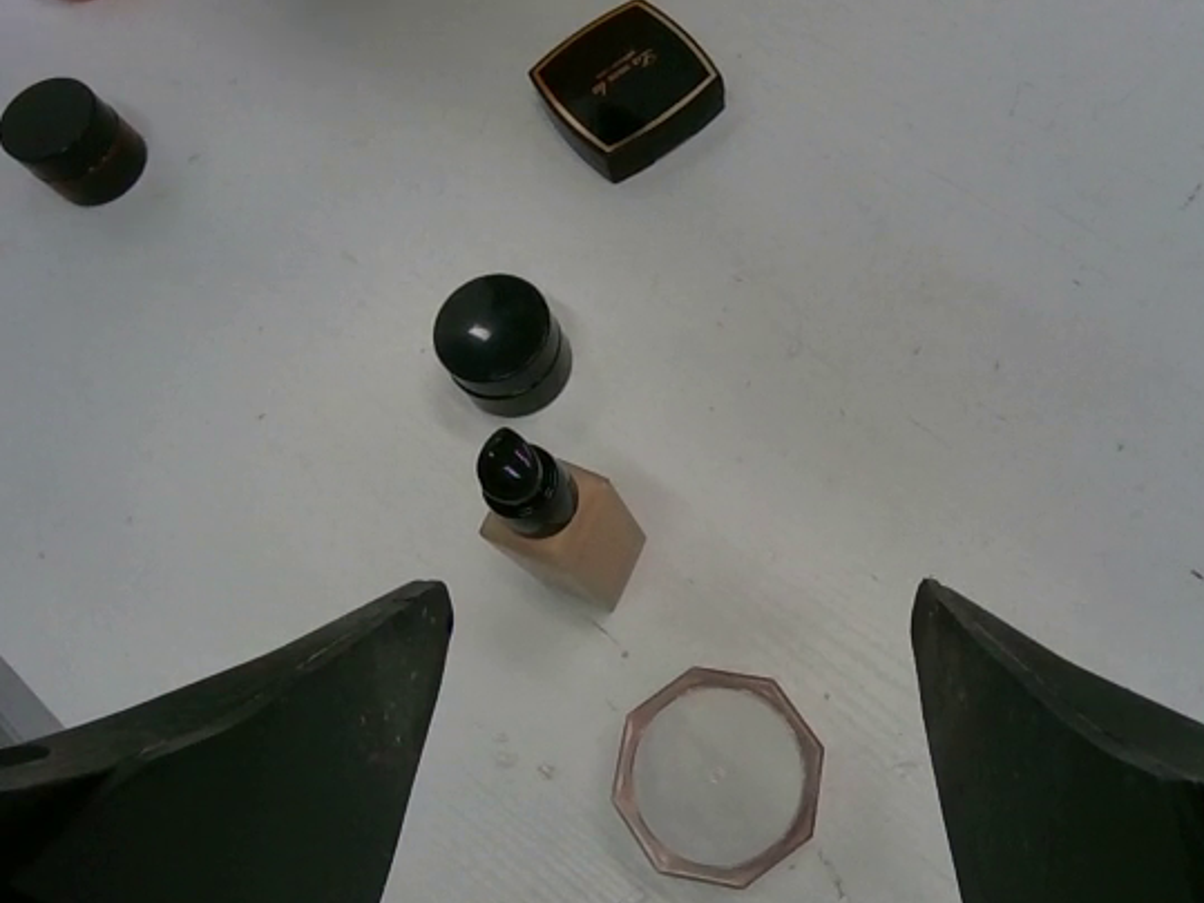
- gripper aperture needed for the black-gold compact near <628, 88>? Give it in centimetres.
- Roughly 6.8 cm.
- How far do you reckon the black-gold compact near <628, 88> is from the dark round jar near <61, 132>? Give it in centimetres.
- Around 24.9 cm.
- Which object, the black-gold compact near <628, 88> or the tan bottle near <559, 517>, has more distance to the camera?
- the black-gold compact
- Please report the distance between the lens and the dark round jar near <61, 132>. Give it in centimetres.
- About 37.6 cm from the camera.
